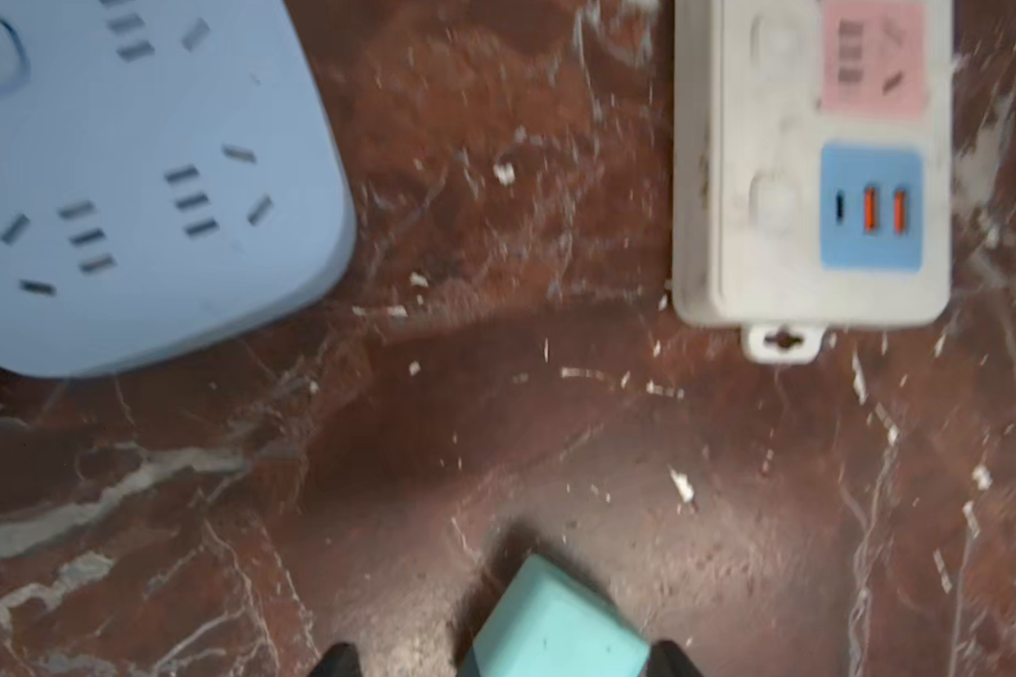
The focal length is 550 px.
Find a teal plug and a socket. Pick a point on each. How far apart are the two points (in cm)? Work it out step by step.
Teal plug: pixel (548, 675), depth ≈ 15.4 cm
Socket: pixel (870, 177), depth ≈ 16.3 cm
Gap across the image ≈ 16.4 cm
Depth gap = 16.3 − 15.4 = 0.9 cm
Distance = √(gap across the image² + depth gap²) = √(16.4² + 0.9²) = 16.4 cm
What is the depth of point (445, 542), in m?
0.176
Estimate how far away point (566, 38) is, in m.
0.179
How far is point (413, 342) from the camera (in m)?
0.173
